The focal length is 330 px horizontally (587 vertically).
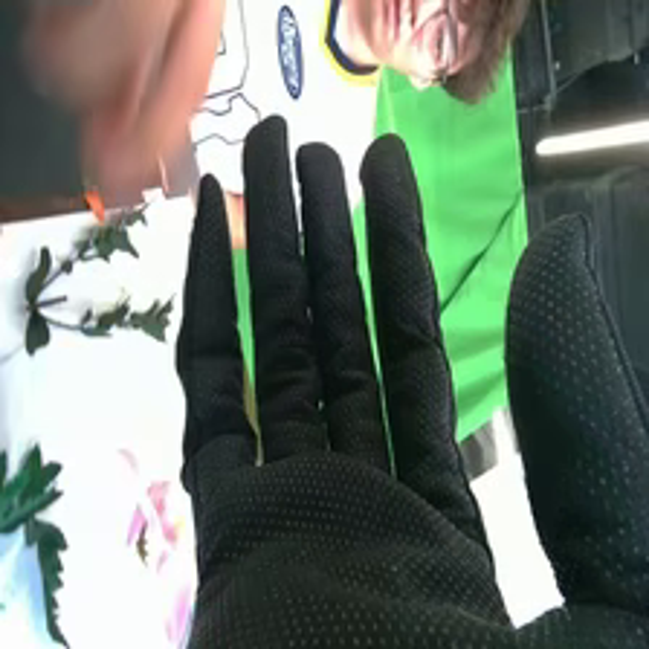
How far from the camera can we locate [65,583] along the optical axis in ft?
0.506

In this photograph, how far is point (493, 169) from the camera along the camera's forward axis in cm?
135.0

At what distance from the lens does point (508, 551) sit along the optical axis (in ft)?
10.462

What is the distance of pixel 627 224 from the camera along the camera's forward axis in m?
1.841

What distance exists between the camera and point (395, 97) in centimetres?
125.0

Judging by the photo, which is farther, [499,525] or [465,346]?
[499,525]

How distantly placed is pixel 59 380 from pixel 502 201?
5.013 feet

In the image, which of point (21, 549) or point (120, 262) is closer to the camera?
point (21, 549)

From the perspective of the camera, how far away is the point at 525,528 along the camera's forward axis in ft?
10.689

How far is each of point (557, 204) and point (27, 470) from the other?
2.838 m

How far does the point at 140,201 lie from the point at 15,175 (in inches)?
4.20

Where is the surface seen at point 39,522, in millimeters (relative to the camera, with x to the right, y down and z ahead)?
(-131, 51, 147)

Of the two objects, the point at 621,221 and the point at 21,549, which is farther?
the point at 621,221

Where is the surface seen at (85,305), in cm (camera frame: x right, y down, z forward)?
(-14.8, -0.6, 19.8)

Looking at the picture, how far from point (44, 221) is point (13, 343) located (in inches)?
1.91

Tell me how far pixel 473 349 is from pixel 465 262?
252mm

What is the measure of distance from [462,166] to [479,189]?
0.100 m

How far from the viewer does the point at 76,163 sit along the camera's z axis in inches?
8.46

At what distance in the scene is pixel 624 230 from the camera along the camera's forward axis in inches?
73.10

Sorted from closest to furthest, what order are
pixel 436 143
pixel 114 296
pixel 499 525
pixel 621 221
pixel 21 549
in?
pixel 21 549
pixel 114 296
pixel 436 143
pixel 621 221
pixel 499 525

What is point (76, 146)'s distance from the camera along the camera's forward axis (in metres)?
0.219

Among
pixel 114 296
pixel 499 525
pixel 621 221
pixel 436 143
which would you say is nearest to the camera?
pixel 114 296

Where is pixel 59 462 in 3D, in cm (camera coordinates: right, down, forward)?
(-13.5, 4.0, 16.3)
